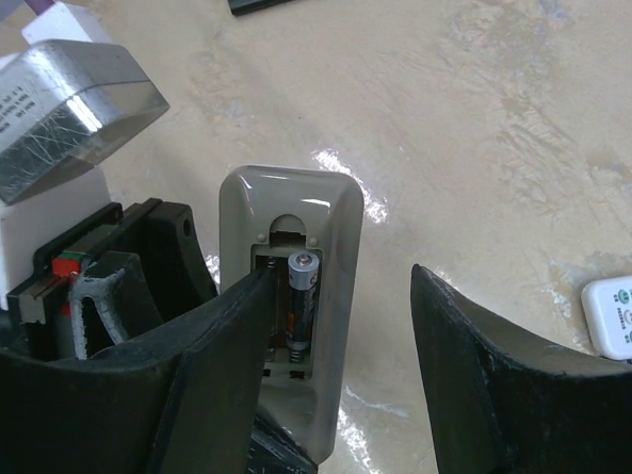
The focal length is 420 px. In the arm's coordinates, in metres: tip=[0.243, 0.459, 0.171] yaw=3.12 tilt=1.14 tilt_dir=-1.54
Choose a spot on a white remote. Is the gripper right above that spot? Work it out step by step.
White remote: at (628, 309)
Going straight down, the gripper lands at: (338, 275)
Error right in the picture ≈ 0.163 m
Error up in the picture ≈ -0.005 m
Picture right, in the arm's axes = (cos(yaw), sin(yaw)) = (cos(3.12), sin(3.12)) = (-1.000, 0.022)
Picture up, in the arm's axes = (-sin(yaw), cos(yaw)) = (-0.022, -1.000)
Move = error right · picture right + error up · picture up = 0.163 · (-1.000, 0.022) + (-0.005) · (-0.022, -1.000) = (-0.163, 0.009) m
New position = tip + move = (0.243, 0.459) + (-0.163, 0.009) = (0.080, 0.468) m
Distance to move = √((-0.163)² + 0.009²) = 0.163 m
Lined up (within 0.02 m)? 0.163 ≥ 0.02, so no
